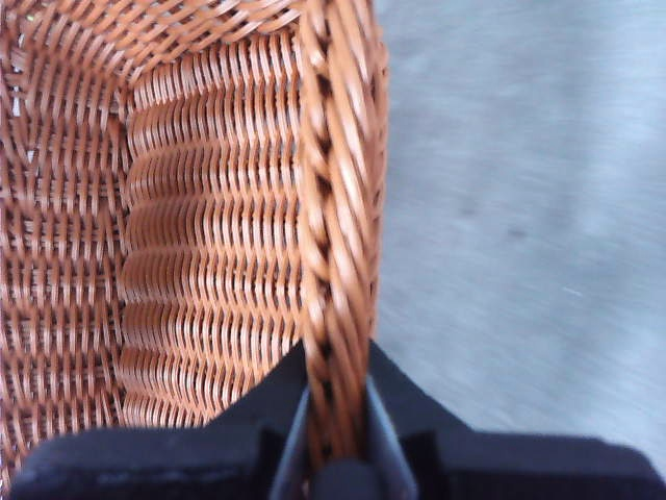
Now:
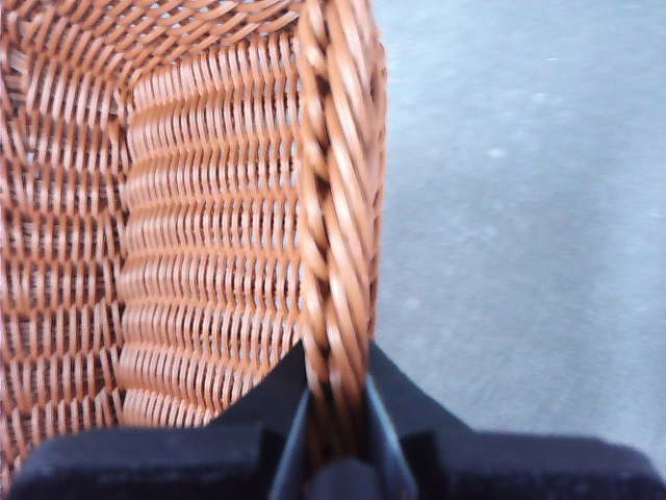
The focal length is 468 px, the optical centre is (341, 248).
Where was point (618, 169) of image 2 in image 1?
out of view
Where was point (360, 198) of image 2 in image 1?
moved
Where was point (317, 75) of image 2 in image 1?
moved
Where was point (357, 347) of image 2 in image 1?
moved
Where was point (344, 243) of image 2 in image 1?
moved
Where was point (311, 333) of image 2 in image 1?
moved
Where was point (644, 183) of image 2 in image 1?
out of view
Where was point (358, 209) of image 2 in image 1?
moved
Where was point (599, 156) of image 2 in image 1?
out of view
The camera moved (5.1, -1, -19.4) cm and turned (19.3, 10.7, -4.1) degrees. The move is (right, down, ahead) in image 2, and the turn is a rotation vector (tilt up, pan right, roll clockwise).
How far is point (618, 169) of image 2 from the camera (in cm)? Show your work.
In image 1: out of view, so can't triangulate
Estimated depth: about 44.7 cm
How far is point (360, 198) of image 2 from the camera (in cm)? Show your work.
In image 1: it moved, so can't triangulate
Estimated depth: about 9.6 cm
